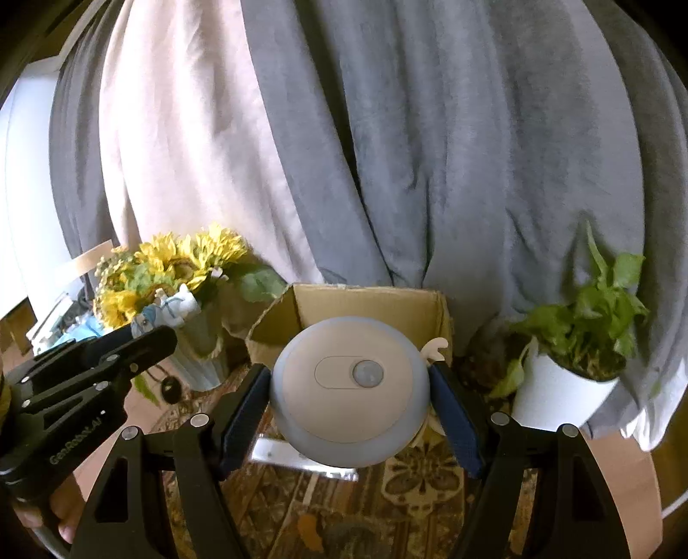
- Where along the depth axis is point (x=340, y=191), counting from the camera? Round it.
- 31 centimetres
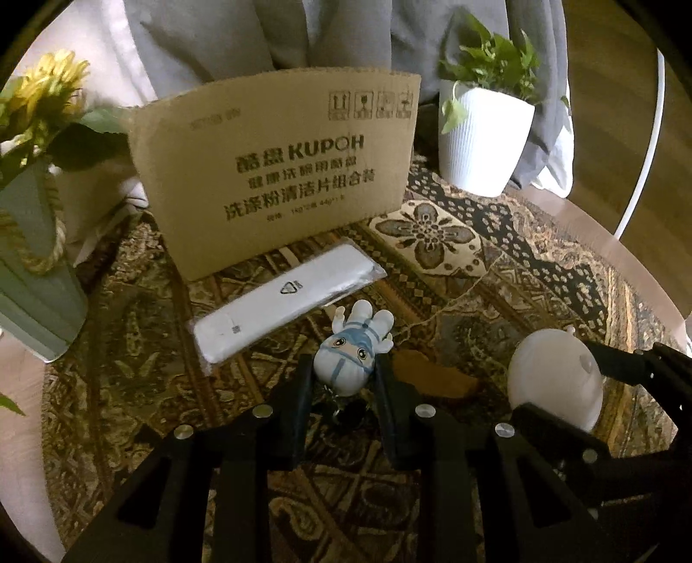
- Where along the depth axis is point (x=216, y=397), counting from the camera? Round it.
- 14 centimetres
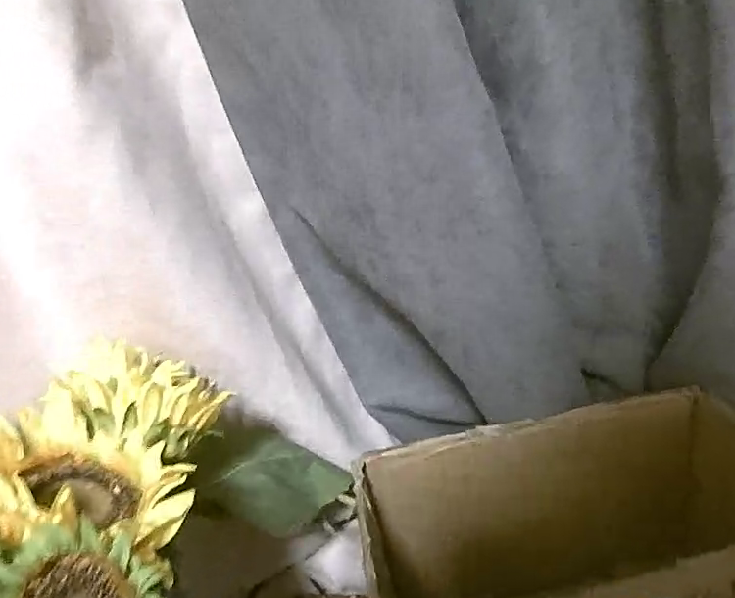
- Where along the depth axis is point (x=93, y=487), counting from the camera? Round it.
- 24 centimetres
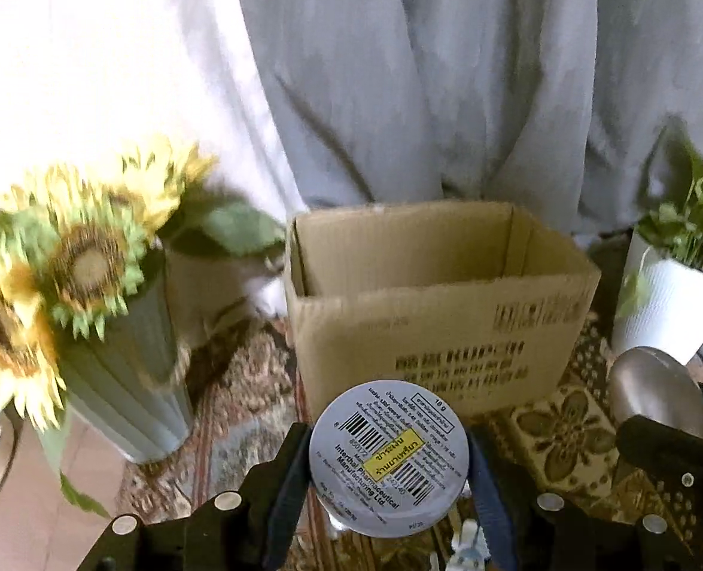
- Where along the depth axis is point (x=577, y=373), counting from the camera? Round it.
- 34 centimetres
